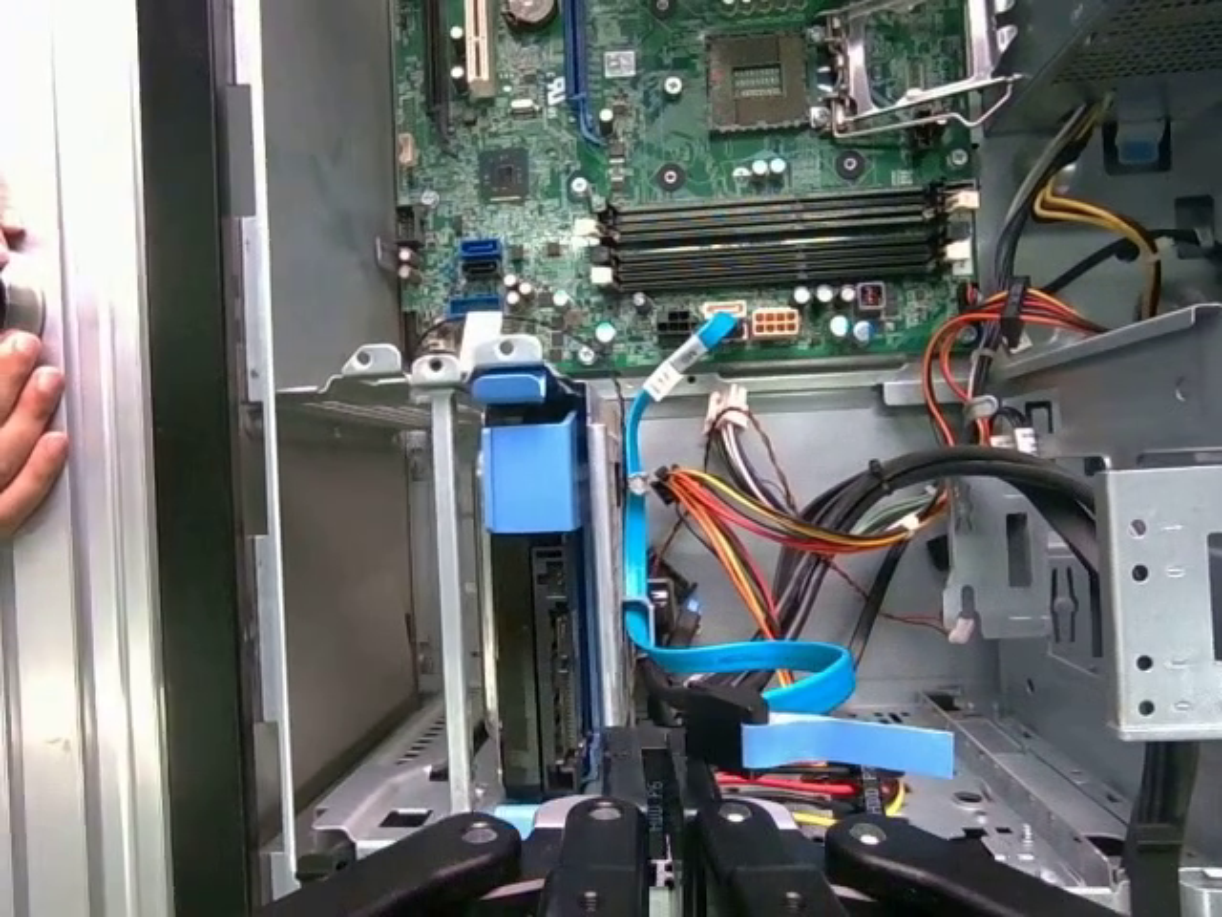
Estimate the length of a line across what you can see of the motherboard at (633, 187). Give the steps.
True span: about 24.3 cm
Edges: (398, 187), (970, 187)
Span in pixels = 970 - 398 = 572 px
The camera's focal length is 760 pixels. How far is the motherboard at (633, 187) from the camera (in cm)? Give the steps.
Distance from the camera = focal length * true span / span in pixels = 760 * 24.3 / 572 = 32.3 cm
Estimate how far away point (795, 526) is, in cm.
27.0
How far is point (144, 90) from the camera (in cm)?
17.8
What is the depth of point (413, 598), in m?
0.34
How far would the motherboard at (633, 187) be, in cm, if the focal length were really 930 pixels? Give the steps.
Distance from the camera = focal length * true span / span in pixels = 930 * 24.3 / 572 = 39.5 cm
